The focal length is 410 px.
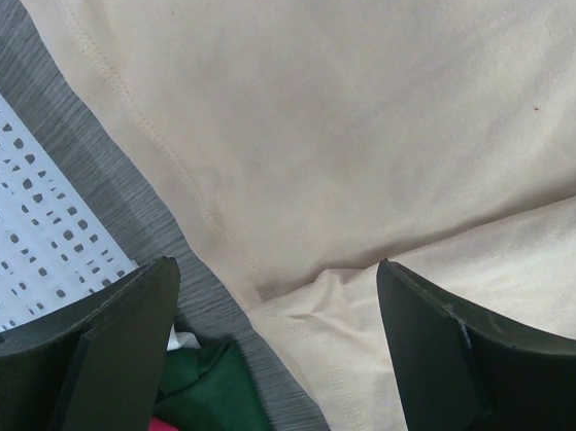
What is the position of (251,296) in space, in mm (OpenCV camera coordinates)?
(-21, 46, 230)

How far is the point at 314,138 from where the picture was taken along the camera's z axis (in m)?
0.181

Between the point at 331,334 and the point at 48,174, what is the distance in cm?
18.6

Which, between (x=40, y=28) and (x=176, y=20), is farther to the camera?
(x=40, y=28)

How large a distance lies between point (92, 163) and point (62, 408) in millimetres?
183

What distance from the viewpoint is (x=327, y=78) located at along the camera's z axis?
0.168m

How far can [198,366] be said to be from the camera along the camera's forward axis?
0.239m

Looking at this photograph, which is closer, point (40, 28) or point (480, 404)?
point (480, 404)

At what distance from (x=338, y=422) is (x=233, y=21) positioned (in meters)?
0.225

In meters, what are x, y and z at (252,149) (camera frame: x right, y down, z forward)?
(-0.017, -0.031, 0.192)

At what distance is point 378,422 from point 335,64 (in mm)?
200

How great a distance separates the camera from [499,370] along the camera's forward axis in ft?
0.218

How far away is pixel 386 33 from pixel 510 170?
73 mm

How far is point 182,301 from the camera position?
25.1 cm

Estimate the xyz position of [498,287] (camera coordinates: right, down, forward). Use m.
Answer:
(0.095, 0.033, 0.182)

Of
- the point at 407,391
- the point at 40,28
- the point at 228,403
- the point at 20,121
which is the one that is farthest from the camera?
the point at 228,403

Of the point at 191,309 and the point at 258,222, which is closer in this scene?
the point at 258,222

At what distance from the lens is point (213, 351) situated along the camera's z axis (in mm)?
247

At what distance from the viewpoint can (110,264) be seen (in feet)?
0.805

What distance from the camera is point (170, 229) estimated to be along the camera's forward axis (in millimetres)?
229

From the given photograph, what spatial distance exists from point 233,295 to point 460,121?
0.493 feet

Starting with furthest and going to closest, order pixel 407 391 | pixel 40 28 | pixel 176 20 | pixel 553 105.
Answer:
pixel 40 28 → pixel 176 20 → pixel 553 105 → pixel 407 391

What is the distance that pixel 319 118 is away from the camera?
17.6 cm
